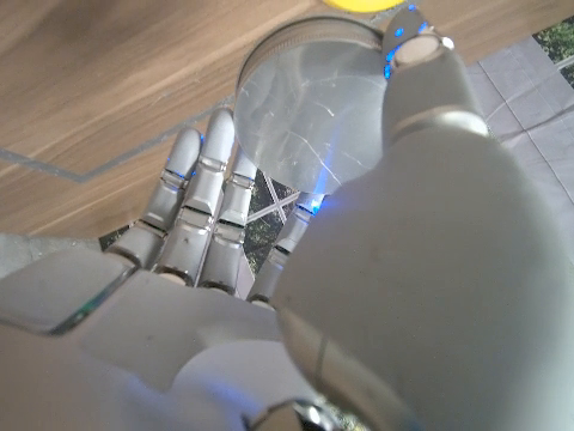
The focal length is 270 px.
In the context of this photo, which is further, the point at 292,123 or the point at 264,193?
the point at 264,193

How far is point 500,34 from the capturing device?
1.775ft

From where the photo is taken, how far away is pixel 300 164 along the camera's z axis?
14.2 centimetres

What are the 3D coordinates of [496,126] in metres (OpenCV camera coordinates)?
(0.407, -0.160, 0.582)

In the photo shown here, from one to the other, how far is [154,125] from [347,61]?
33.9 centimetres

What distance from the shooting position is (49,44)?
8.63 inches

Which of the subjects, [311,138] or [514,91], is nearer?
[311,138]

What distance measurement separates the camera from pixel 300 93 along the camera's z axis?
0.387ft

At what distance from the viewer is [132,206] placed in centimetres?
56.6

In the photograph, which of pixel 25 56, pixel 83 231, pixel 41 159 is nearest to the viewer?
pixel 25 56

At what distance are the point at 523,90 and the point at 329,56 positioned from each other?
0.671 metres

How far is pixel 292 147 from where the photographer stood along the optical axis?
0.136m

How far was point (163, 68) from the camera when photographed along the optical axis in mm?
292

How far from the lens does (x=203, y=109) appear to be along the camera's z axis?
0.381m

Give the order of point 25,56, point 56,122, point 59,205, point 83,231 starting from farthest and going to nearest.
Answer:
point 83,231, point 59,205, point 56,122, point 25,56

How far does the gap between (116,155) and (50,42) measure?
187 mm

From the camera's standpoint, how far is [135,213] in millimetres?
609

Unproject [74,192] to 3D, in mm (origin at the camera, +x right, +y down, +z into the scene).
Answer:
(-371, -38, 430)

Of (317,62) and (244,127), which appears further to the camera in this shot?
(244,127)

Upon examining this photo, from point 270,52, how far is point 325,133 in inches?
1.59

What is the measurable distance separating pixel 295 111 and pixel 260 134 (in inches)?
0.83

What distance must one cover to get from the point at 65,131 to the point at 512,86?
0.780m

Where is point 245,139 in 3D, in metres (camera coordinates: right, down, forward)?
(-0.022, -0.036, 0.137)
